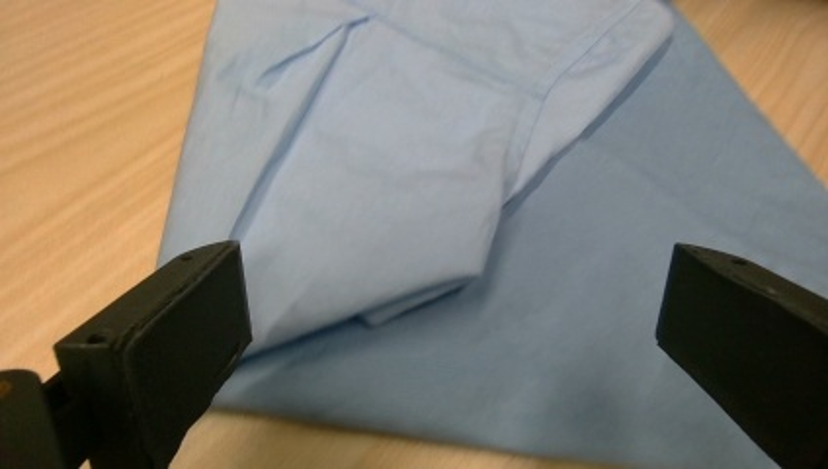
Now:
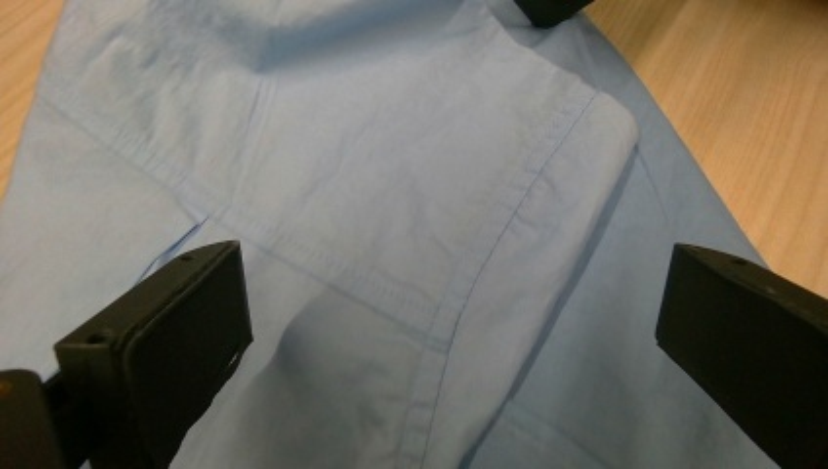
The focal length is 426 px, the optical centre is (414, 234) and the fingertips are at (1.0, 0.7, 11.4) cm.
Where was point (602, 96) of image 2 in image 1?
[652, 0]
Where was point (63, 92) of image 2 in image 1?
out of view
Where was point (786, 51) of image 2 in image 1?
[779, 12]
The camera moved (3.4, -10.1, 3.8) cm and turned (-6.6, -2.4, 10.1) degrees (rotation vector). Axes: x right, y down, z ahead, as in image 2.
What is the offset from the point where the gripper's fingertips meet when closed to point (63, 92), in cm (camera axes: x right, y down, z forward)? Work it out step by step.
Same point in image 1: out of view, so can't triangulate
Depth by eye ≈ 16.2 cm
Right of the camera ≈ -13.5 cm
Down from the camera ≈ -5.5 cm
From the fingertips = (right, down, depth) - fingertips = (-13.5, -5.5, 16.2) - (1.0, 0.7, 11.4) = (-14.5, -6.2, 4.8) cm
If I closed now, would that point be between the fingertips? no
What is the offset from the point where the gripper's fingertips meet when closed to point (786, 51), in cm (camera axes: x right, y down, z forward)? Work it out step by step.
Same point in image 1: (779, 12)
Lens distortion: small
Without the rotation = (779, 12) rotated by (6.6, 2.4, -10.1) degrees = (788, -137)
Shift in y = -137 - 51 = -188 px
Pixels from centre = -137 - 234 = -371 px
Depth = (focal length * move down - pixels from centre * move ahead) / shift = (426 * (-10.1) - (-371) * 3.8) / (-188) = (-4302.6 - (-1409.8)) / (-188) = -2892.8 / (-188) = 15.4 cm
Right of the camera ≈ 13.6 cm
Down from the camera ≈ -6.7 cm
From the fingertips = (right, down, depth) - fingertips = (13.6, -6.7, 15.4) - (1.0, 0.7, 11.4) = (12.6, -7.4, 4.0) cm
If I closed now, would that point be between the fingertips? no
